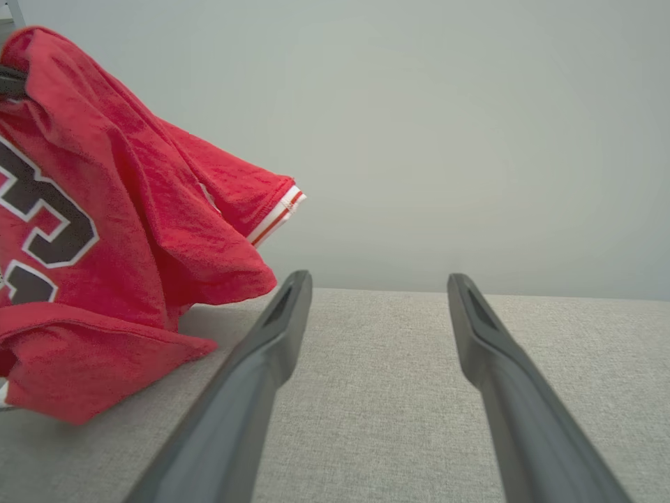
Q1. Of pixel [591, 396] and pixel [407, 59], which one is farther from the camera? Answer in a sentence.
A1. In this photo, of pixel [407, 59] and pixel [591, 396], the more distant one is pixel [407, 59].

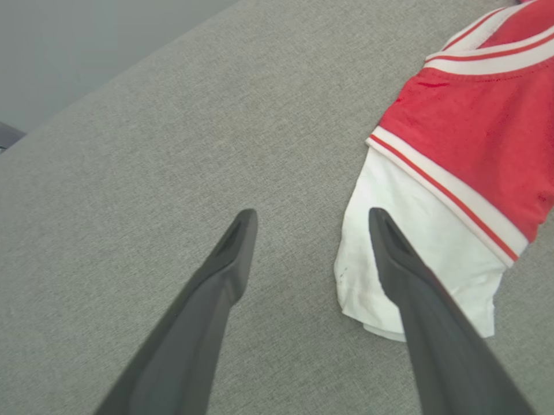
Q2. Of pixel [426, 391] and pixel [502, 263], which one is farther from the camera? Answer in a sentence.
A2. In this photo, of pixel [502, 263] and pixel [426, 391], the more distant one is pixel [502, 263].

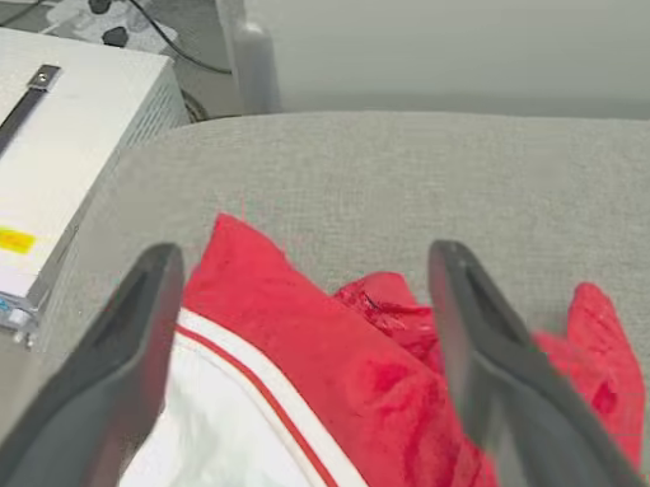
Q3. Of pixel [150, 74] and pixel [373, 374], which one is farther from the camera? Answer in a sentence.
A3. In this photo, of pixel [373, 374] and pixel [150, 74], the more distant one is pixel [150, 74].

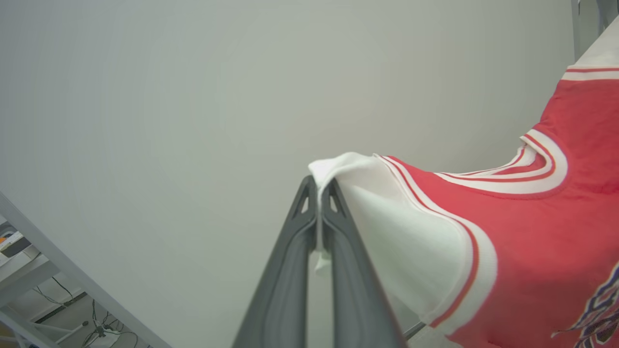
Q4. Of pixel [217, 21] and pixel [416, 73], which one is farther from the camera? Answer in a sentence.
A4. In this photo, of pixel [416, 73] and pixel [217, 21], the more distant one is pixel [416, 73].

